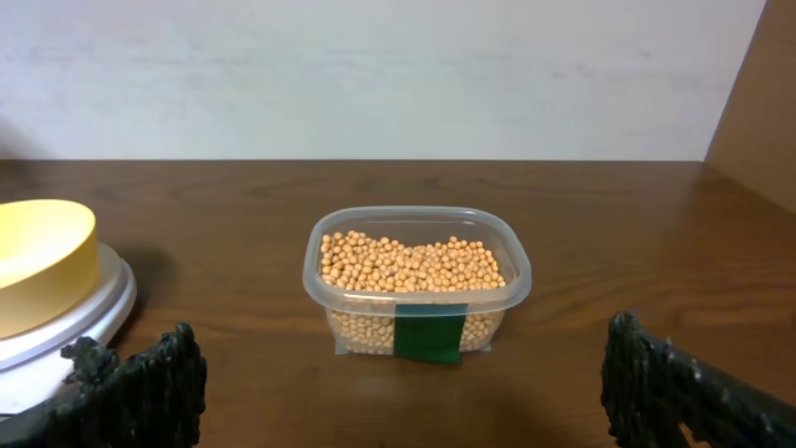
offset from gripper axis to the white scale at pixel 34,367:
left by 23.2 centimeters, down by 12.1 centimeters
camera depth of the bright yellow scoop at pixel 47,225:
31.3 centimeters
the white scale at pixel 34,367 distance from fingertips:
28.9 centimeters
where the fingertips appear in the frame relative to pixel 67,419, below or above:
above
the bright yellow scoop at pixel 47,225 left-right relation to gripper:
left
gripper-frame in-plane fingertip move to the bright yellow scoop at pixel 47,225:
left by 27.3 centimeters, down by 6.2 centimeters
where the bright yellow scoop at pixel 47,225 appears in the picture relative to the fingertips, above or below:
above
